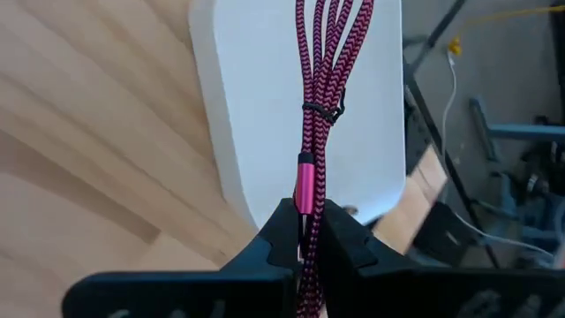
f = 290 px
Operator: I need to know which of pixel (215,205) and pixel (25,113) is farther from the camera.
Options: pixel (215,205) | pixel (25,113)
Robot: pixel (215,205)
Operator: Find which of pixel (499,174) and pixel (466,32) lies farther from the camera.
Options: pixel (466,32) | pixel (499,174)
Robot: pixel (499,174)
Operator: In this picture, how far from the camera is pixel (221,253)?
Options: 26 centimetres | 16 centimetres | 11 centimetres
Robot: 26 centimetres
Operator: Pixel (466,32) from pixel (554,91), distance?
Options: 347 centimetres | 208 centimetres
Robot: 208 centimetres
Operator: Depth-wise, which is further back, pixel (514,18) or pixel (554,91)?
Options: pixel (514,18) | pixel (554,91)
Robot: pixel (554,91)
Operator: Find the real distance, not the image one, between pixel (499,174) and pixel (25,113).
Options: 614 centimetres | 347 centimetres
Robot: 347 centimetres
